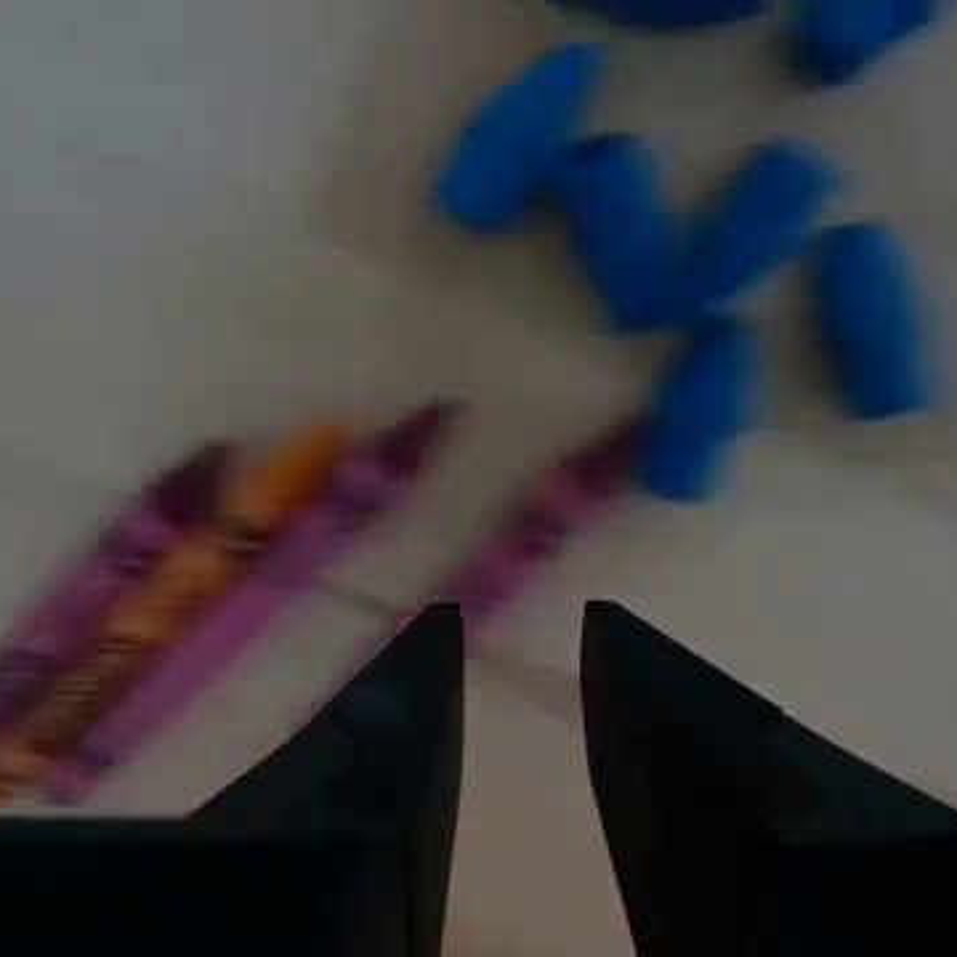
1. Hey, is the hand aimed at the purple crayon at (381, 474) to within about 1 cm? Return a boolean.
false
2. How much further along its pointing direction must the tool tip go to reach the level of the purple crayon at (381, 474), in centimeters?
2.2
